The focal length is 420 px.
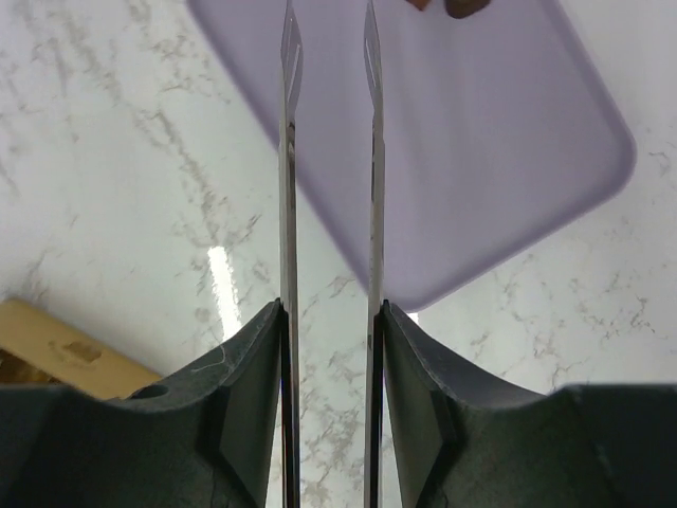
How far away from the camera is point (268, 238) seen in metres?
0.325

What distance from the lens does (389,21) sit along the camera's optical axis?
0.298 m

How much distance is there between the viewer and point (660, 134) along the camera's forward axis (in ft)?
0.983

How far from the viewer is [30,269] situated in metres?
0.340

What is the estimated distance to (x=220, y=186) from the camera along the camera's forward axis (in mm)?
322

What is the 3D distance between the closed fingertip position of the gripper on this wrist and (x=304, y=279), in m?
0.180

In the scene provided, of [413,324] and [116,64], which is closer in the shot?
[413,324]

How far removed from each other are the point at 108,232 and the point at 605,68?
39.6cm

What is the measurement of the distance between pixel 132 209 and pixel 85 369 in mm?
127

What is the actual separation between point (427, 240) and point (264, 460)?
235mm

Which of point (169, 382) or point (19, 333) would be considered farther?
point (19, 333)

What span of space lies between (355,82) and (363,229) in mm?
109

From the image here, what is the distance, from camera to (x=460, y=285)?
31.2 cm

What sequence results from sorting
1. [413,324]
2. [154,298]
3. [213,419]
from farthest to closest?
[154,298] > [413,324] > [213,419]

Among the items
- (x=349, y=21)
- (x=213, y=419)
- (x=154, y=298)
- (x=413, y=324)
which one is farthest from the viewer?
(x=154, y=298)

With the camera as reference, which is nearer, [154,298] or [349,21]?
[349,21]

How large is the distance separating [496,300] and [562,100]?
154 mm

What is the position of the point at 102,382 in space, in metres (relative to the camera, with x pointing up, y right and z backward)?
(-0.094, -0.173, -0.303)

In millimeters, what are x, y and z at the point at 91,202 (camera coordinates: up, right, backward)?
(42, -197, -330)

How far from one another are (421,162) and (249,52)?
6.02 inches

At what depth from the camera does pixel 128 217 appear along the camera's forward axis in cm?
32.9

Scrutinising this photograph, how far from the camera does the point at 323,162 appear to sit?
313 mm

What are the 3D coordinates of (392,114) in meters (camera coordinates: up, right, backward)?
(0.104, 0.042, -0.306)

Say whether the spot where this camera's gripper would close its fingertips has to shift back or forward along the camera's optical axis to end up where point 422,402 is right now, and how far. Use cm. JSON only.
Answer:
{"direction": "back", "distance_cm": 7.2}

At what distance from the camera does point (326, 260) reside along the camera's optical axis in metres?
0.325

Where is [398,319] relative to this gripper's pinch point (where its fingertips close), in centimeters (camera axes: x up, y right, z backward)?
(0.2, 2.0, 2.6)

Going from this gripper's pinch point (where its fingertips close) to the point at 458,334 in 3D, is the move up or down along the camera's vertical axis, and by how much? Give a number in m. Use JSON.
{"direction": "down", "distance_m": 0.042}
